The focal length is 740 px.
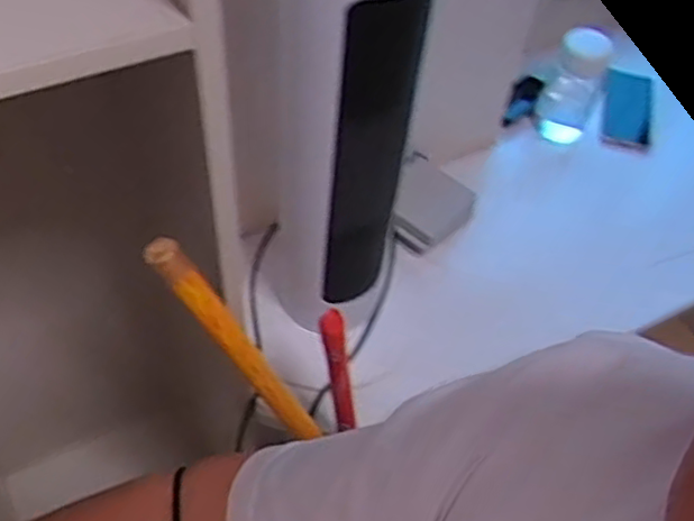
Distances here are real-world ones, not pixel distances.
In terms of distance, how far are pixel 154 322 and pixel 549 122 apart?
68.4 cm

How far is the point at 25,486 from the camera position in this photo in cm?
137.3

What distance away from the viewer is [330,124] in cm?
64.8

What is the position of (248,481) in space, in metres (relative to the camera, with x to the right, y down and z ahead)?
(-0.053, 0.118, 0.394)

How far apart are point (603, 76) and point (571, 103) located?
0.183ft

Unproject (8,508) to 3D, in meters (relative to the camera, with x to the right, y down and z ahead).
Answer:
(-0.631, 0.462, 1.372)

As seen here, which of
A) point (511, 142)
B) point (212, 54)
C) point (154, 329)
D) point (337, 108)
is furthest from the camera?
point (154, 329)

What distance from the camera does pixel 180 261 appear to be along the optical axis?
0.57 meters

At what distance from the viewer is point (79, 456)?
4.573 ft

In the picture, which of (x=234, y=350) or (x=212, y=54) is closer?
(x=212, y=54)

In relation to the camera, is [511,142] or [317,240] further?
[511,142]

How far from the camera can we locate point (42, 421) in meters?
1.30

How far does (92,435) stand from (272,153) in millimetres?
894

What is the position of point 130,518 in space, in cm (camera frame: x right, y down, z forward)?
(-12.9, 15.3, 43.8)

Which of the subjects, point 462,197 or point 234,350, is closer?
point 234,350

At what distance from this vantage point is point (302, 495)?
36.2cm

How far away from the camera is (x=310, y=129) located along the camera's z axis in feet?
2.16

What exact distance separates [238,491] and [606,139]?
0.83 meters

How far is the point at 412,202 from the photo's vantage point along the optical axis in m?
0.92

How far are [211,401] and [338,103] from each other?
947mm

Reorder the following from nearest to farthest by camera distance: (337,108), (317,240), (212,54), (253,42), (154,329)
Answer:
1. (212,54)
2. (253,42)
3. (337,108)
4. (317,240)
5. (154,329)

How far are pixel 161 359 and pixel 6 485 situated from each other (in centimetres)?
39.4

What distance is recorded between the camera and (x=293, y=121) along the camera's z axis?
0.65 m
